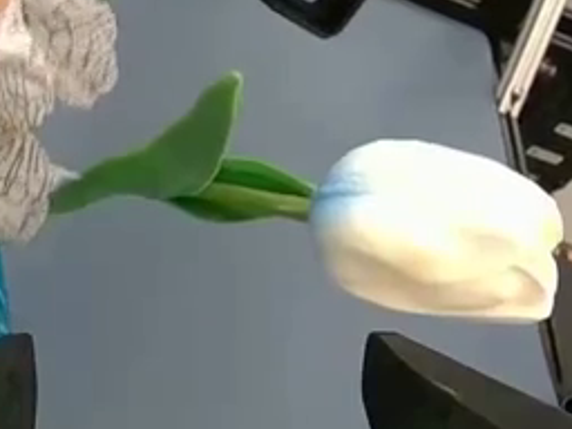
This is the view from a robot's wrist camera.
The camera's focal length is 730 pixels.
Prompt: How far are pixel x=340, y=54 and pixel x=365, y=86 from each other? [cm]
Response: 3.7 cm

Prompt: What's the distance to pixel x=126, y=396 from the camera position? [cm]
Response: 39.6 cm

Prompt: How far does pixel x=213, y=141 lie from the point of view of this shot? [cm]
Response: 14.4 cm

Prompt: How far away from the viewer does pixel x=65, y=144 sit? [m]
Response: 0.470 m

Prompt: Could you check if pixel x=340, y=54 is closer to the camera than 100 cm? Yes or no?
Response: yes

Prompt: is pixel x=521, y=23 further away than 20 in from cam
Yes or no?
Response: yes

